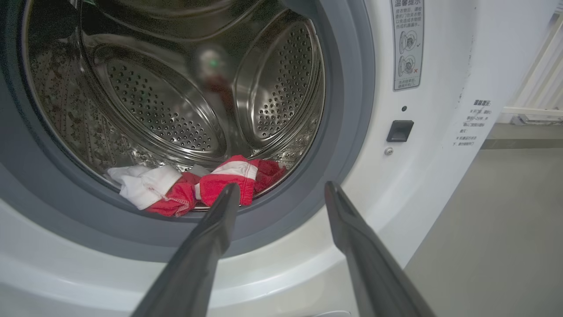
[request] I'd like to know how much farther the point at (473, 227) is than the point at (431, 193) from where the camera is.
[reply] 54.1 cm.
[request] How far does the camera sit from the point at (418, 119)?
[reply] 20.4 cm.
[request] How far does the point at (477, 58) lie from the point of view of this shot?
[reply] 16.1 cm.
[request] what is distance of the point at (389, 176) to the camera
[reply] 23.8 cm.
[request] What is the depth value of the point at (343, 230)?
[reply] 7.8 cm.
